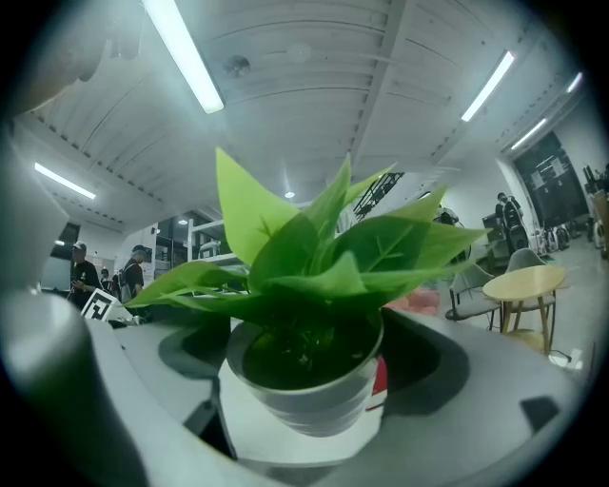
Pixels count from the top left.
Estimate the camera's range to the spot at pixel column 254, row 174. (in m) 2.26 m
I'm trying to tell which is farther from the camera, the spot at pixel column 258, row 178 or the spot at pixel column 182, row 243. The spot at pixel column 182, row 243
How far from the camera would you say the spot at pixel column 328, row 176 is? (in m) 2.29 m
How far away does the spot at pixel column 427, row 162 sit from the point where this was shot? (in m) 2.25 m
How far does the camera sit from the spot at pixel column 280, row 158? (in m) 2.07 m
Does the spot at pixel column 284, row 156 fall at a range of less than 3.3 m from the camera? Yes
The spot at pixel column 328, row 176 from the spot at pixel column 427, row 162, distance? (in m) 2.30 m
